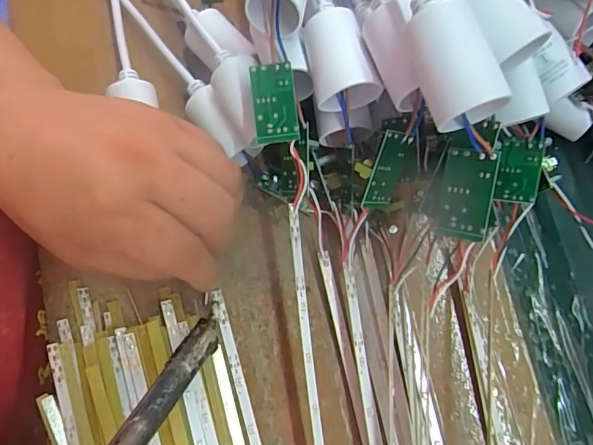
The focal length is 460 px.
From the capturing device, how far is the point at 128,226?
19.2 cm

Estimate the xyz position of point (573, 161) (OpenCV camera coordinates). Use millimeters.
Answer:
(165, -36, 275)

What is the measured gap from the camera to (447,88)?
17.1 centimetres

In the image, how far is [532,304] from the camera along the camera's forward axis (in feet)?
0.869

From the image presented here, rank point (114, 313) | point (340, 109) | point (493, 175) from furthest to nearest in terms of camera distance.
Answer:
point (114, 313) > point (340, 109) > point (493, 175)

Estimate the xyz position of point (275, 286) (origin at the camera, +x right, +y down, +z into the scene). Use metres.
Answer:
(-0.012, 0.037, 0.266)

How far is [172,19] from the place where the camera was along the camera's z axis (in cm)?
29.7

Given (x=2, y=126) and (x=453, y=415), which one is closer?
(x=2, y=126)

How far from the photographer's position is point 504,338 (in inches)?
10.15

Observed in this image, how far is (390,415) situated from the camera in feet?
0.822

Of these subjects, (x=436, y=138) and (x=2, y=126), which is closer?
(x=2, y=126)

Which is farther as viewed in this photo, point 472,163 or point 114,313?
point 114,313

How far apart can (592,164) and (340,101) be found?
0.162m

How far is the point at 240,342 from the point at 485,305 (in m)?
0.140

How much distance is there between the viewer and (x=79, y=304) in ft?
0.857

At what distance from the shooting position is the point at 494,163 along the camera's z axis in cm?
19.1

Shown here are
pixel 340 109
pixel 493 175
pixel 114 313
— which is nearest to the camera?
pixel 493 175

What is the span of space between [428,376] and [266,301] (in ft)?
0.326

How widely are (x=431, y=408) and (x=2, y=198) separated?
240mm

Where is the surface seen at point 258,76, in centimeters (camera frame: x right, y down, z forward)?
(-1.8, -7.1, 22.3)

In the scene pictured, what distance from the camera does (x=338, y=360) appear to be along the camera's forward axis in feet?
0.838

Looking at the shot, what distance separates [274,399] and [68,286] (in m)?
0.134

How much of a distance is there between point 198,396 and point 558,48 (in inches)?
9.85
